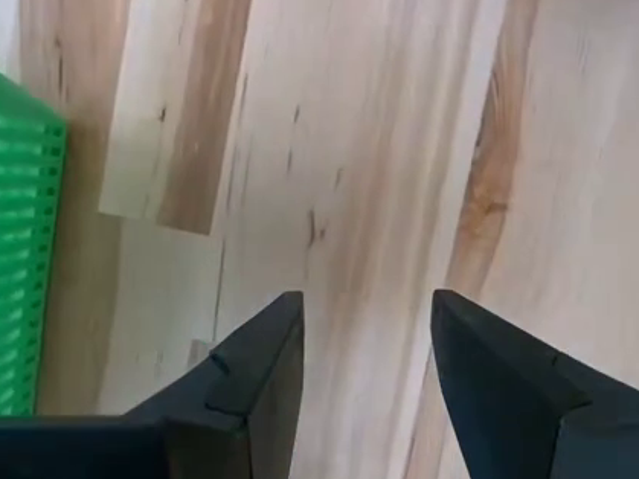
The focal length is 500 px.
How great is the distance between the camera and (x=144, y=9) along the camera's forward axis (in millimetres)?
178

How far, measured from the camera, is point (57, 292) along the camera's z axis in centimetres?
19.3

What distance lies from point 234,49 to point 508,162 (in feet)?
0.348

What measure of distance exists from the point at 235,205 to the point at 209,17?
0.068 meters

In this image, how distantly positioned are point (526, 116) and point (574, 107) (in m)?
0.016

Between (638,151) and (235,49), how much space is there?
0.147 meters

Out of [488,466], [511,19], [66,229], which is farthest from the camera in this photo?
[66,229]

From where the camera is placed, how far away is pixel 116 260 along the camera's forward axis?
0.189 metres

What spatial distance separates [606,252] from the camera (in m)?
0.174

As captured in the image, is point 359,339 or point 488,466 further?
point 359,339

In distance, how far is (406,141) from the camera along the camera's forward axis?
0.175 metres

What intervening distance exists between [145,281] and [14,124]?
7.0cm

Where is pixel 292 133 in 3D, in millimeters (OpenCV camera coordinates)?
(-10, -38, 178)

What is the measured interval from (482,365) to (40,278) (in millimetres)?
166

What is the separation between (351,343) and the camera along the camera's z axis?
187 mm

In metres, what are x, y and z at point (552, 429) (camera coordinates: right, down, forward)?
(0.029, 0.024, 0.061)

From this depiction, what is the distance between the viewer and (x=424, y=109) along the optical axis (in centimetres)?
17.3

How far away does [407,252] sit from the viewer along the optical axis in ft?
0.588

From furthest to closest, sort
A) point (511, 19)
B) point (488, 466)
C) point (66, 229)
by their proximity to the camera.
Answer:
1. point (66, 229)
2. point (511, 19)
3. point (488, 466)

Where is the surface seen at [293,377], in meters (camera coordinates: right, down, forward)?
(-0.004, 0.024, 0.086)

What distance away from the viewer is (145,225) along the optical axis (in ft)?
0.613

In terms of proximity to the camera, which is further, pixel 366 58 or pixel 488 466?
pixel 366 58
